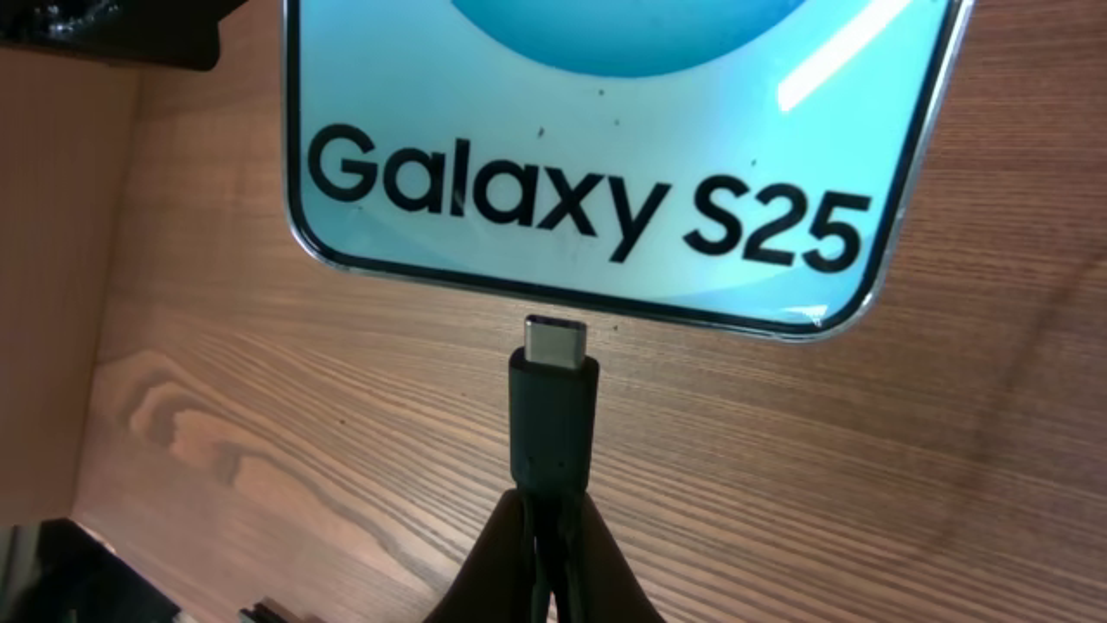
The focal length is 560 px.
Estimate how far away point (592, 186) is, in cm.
7.2
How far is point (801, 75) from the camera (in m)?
0.065
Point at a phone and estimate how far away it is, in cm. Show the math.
Position in the image: (625, 156)
Opposite edges: (286, 169), (917, 169)
Apparent size = 917 - 286 = 631 px
Real size ≈ 8.1 cm
Depth = focal length * real size / apparent size = 560 * 8.1 / 631 = 7.2 cm
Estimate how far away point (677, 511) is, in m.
0.319
